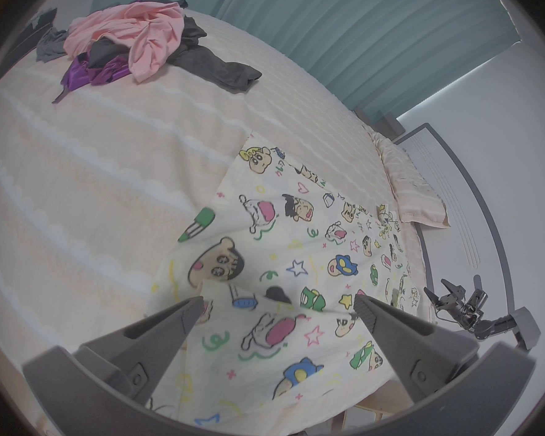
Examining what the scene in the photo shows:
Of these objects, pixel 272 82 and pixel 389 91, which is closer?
pixel 272 82

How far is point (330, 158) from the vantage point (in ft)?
1.144

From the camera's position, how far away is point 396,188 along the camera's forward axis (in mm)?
624

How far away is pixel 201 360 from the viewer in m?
0.085

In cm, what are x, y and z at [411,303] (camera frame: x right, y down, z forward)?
(40.3, 24.8, 33.0)

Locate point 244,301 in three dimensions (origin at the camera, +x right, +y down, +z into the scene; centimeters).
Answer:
(-2.4, 7.0, 12.3)

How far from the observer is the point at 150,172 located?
12.8cm

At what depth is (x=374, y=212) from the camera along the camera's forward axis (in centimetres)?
38.8

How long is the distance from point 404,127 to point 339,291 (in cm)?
165.4

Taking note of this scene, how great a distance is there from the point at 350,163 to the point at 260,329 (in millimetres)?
458

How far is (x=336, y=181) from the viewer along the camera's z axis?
31.9cm

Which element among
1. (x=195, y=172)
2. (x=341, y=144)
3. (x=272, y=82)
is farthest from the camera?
(x=341, y=144)

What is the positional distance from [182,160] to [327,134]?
40.1 centimetres

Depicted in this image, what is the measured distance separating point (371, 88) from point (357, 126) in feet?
2.414

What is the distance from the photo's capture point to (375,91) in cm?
101.7

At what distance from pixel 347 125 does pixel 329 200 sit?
590 mm

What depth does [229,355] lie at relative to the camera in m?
0.096

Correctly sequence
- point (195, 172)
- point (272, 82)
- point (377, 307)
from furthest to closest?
point (272, 82) > point (195, 172) > point (377, 307)

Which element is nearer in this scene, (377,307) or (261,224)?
(377,307)

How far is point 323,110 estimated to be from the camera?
51.1cm

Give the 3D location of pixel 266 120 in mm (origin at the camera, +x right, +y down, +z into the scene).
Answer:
(-13, -178, 264)

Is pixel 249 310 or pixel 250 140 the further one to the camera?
pixel 250 140

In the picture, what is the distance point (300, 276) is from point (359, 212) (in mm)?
216
